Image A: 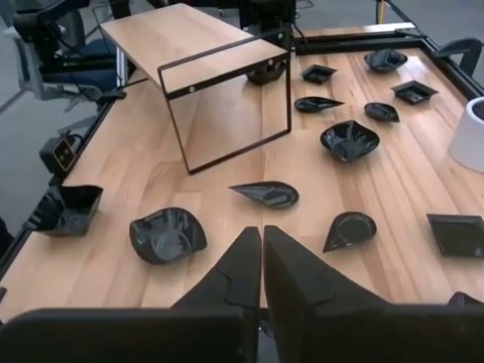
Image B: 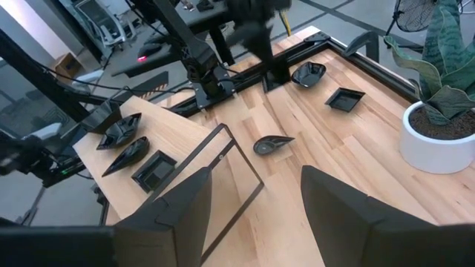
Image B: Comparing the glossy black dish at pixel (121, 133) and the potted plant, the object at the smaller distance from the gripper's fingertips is the potted plant.
